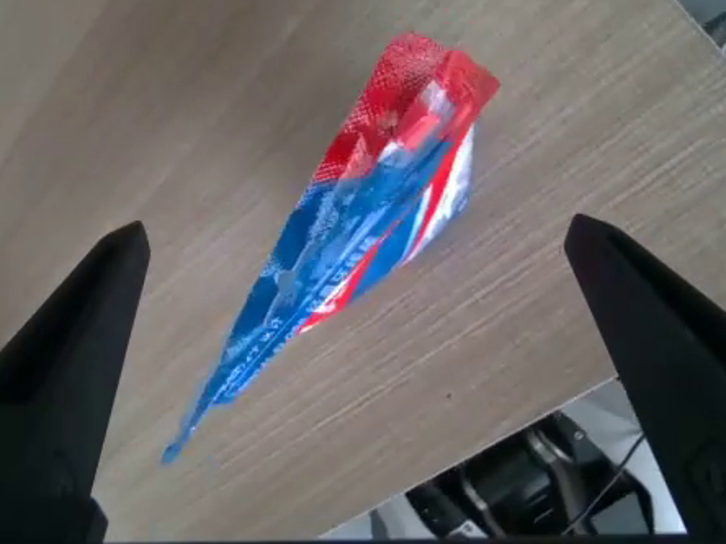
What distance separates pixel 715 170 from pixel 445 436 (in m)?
0.201

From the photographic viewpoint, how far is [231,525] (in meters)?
0.374

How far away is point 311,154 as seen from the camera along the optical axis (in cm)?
32.0

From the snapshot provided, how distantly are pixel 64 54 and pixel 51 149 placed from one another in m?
0.069

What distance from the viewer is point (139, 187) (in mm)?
356

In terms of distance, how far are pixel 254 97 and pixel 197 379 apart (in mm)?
193

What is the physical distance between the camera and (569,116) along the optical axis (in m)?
0.292

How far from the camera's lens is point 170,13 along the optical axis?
33.1cm

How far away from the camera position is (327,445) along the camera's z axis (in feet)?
1.136

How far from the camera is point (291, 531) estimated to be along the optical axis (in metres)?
0.366

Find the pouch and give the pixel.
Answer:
(352, 240)

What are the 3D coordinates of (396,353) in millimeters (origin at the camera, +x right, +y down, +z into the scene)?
(20, 49, 327)

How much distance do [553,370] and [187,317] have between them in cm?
23.2

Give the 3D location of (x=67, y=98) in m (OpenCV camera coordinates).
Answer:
(-0.212, -0.125, 0.364)

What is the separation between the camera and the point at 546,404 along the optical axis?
31.7cm
